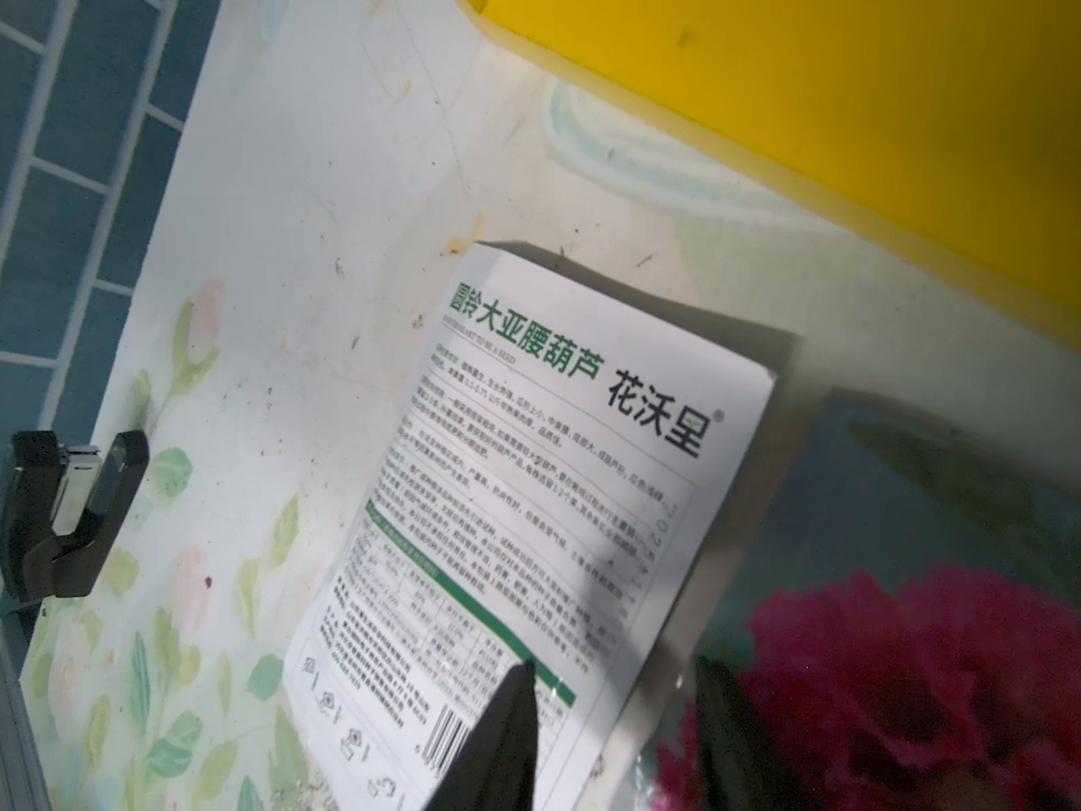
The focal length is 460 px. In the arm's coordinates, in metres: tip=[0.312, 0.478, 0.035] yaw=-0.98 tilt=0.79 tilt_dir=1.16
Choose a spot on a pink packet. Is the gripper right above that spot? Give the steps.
Pink packet: at (1000, 668)
Going straight down, the gripper lands at: (639, 658)
Offset right in the image: about 0.069 m
Offset up in the image: about 0.007 m (measured parallel to the ground, though from here the point appears below the landing spot)
Image right, in the arm's axes = (cos(yaw), sin(yaw)) = (cos(-0.98), sin(-0.98)) = (0.557, -0.830)
Image up, in the arm's axes = (-sin(yaw), cos(yaw)) = (0.830, 0.557)
Move = offset right * image right + offset up * image up = 0.069 * (0.557, -0.830) + 0.007 * (0.830, 0.557) = (0.044, -0.053) m
Goal = tip + move = (0.312, 0.478) + (0.044, -0.053) = (0.356, 0.425) m
Length of the move = sqrt(0.044^2 + (-0.053)^2) = 0.069 m
Lined up (within 0.02 m)? 0.069 >= 0.02, so no
